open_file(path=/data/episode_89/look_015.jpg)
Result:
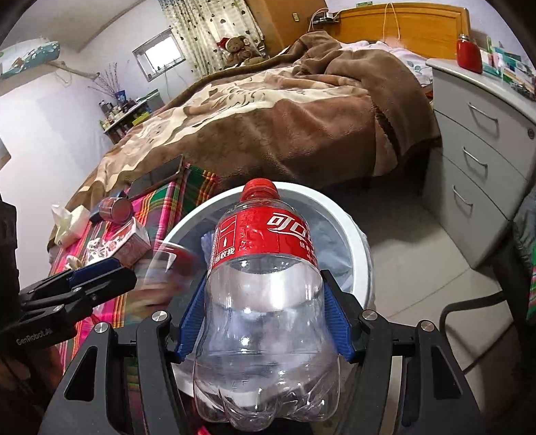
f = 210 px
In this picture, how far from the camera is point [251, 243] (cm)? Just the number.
9.1
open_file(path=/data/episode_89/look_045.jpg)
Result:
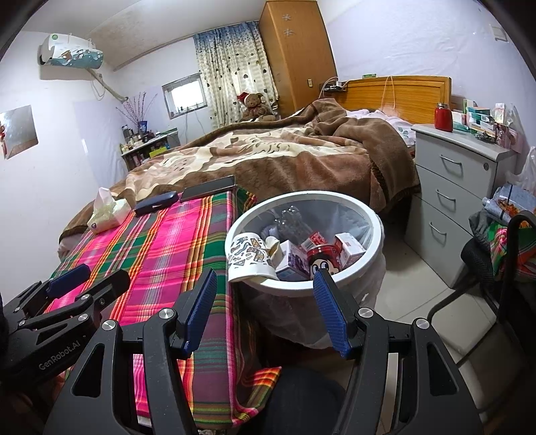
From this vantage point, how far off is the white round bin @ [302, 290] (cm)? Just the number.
21.3
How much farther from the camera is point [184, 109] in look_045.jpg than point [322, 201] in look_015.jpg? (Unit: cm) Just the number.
221.0
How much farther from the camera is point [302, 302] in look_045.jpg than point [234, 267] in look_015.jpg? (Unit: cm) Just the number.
14.7
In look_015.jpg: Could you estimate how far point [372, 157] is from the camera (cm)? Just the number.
54.4
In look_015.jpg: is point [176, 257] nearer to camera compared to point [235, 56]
yes
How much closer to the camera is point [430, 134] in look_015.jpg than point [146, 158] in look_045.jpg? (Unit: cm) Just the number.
191.2
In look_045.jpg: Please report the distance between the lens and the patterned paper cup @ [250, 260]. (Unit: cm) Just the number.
25.3
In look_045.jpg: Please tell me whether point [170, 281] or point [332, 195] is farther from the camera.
point [332, 195]
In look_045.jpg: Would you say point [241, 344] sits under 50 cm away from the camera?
yes
